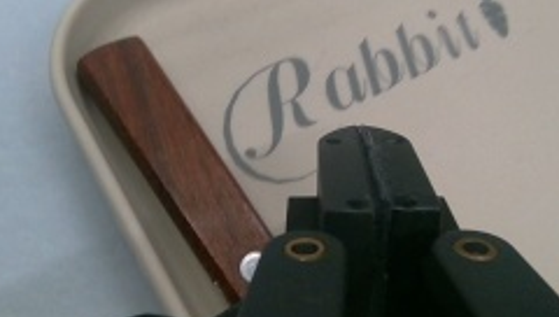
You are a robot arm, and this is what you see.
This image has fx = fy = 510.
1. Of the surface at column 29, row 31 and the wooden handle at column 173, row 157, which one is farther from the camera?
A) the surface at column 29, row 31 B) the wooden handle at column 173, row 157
A
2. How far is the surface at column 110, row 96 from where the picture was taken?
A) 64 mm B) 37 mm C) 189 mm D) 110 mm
D
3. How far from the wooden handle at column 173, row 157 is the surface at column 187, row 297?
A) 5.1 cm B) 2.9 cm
B
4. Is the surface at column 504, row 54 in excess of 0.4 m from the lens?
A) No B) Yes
A
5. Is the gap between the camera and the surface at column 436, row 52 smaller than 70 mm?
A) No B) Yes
A
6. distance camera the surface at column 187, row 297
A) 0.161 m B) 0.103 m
B
